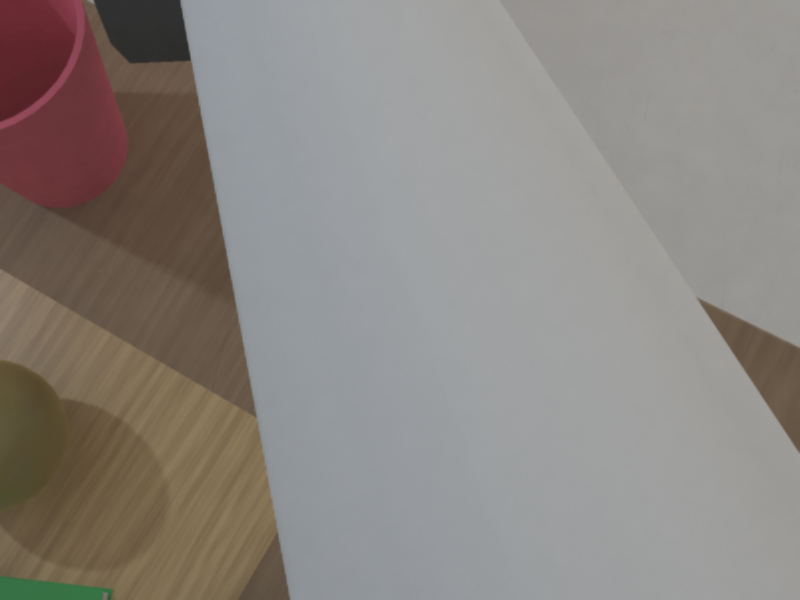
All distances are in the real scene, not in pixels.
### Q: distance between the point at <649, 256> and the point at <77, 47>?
0.301 m.

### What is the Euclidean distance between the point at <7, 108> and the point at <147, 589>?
0.246 m.

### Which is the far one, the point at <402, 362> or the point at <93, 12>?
The point at <93, 12>.

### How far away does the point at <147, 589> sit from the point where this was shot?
0.442 m.

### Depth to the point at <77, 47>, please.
0.388 m.

